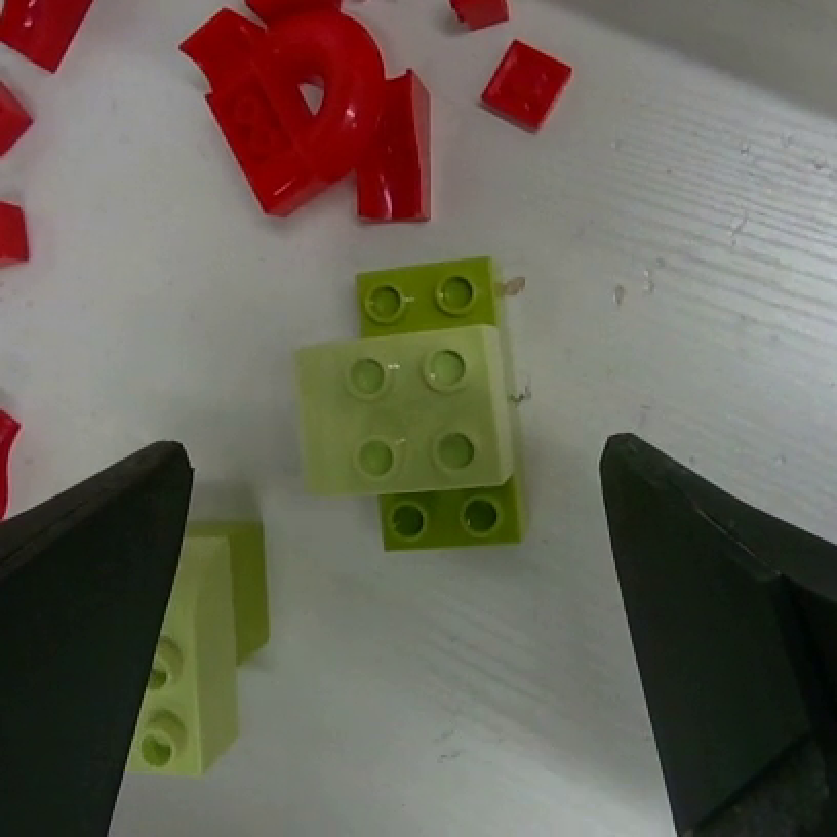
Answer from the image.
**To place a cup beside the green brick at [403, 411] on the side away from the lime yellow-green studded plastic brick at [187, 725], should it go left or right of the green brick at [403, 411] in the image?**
right

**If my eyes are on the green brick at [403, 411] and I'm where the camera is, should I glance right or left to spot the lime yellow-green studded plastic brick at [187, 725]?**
left

